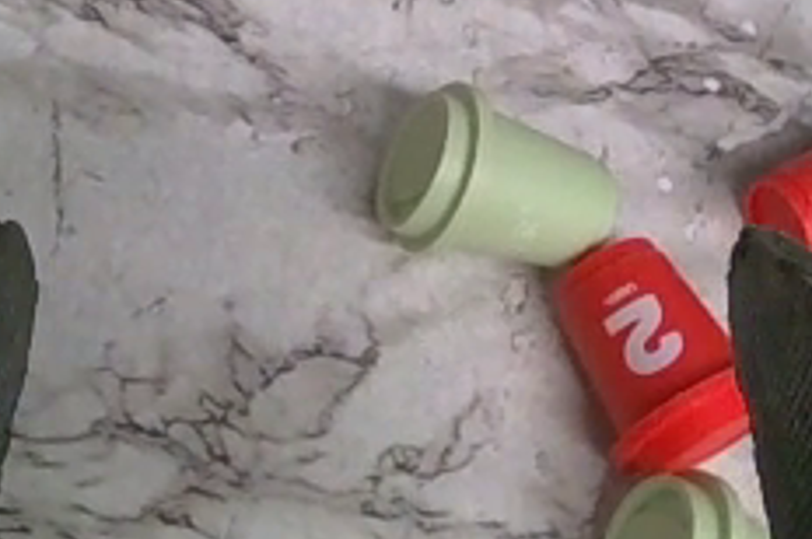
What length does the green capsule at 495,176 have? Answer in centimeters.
4.9
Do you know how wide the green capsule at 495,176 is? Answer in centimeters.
2.8
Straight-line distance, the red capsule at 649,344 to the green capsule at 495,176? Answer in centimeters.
4.4
